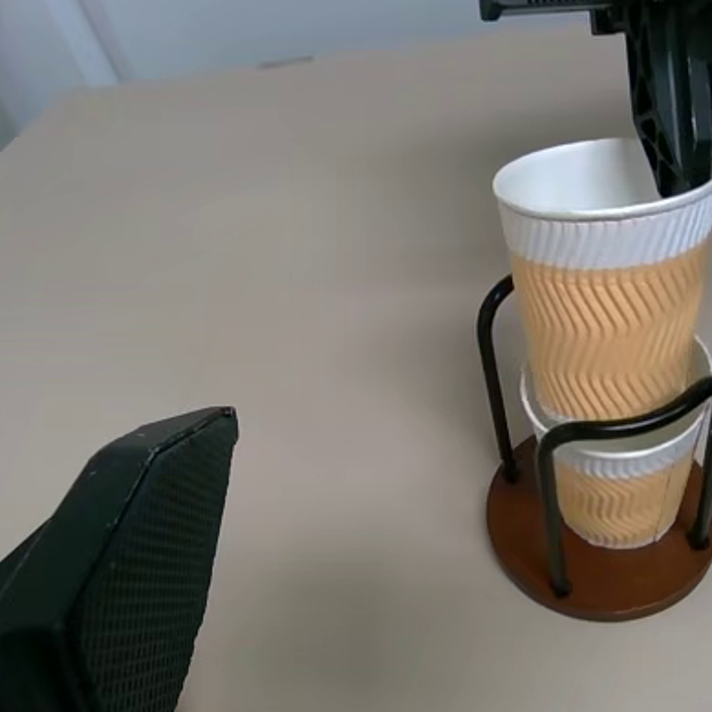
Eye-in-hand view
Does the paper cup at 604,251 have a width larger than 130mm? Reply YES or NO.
NO

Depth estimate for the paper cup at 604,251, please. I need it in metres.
The paper cup at 604,251 sits about 0.206m away.

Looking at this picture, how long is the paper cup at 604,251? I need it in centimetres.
Approximately 9.8cm.

